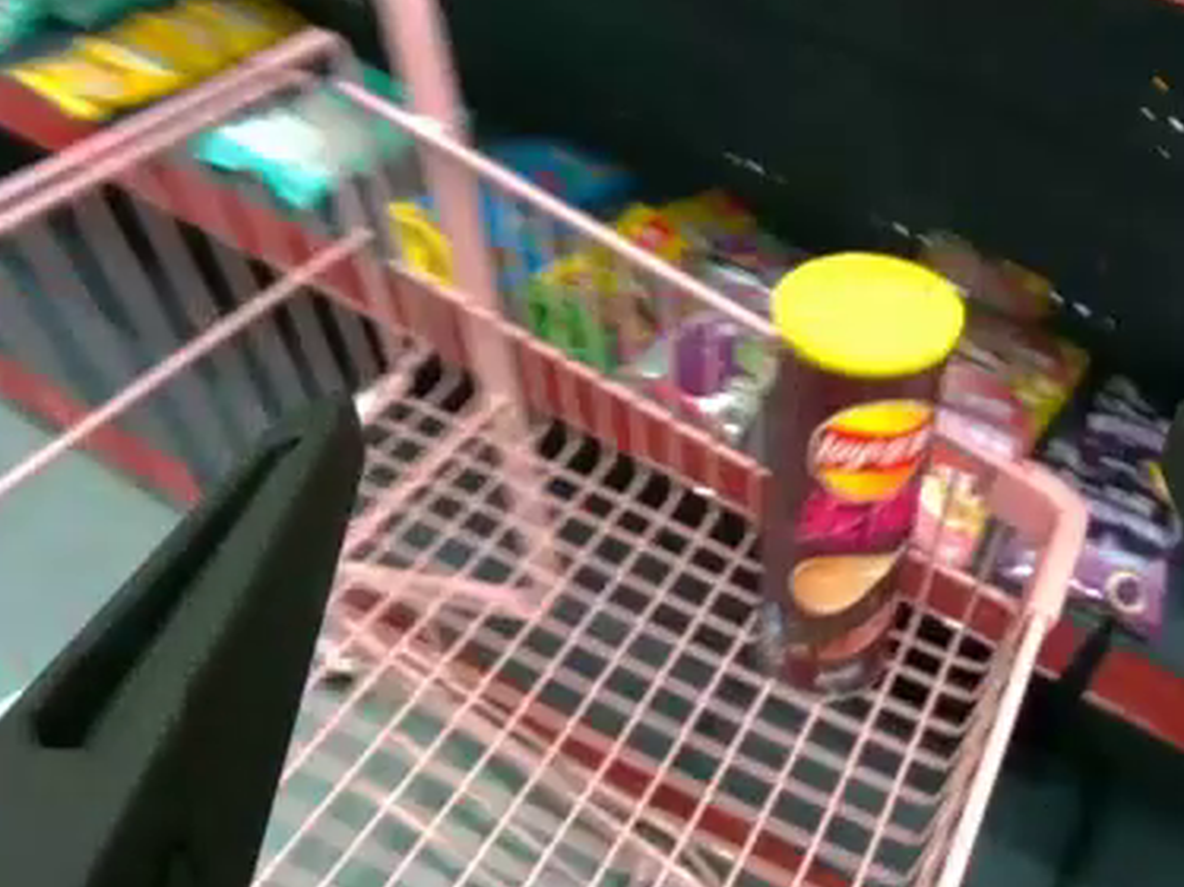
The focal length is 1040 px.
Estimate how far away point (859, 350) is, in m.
0.368
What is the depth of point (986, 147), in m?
0.811
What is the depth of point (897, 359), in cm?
36.6
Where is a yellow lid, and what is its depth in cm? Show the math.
Pixel: (865, 308)
Endpoints: (774, 316), (963, 316)
Apparent span = 963 − 774 = 189 px
True span ≈ 7.0 cm
Depth = focal length × true span / apparent span = 1040 × 7.0 / 189 = 38.5 cm
